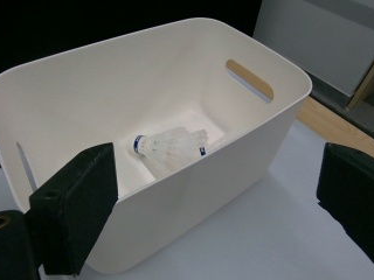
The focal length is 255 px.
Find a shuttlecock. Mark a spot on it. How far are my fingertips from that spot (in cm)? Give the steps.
Where the fingertips would meet: pixel (214, 154), depth ≈ 11.2 cm
Shuttlecock: pixel (173, 146), depth ≈ 30.2 cm
Ahead = object depth - fingertip depth = 30.2 - 11.2 = 19.0 cm
Right of the fingertips ≈ -3.4 cm
Down from the fingertips ≈ 0.1 cm
Distance = √(ahead² + right² + down²) = √(19.0² + (-3.4)² + 0.1²) = 19.3 cm
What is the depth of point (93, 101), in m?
0.30
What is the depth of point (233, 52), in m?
0.32
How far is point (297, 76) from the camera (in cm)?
25.3
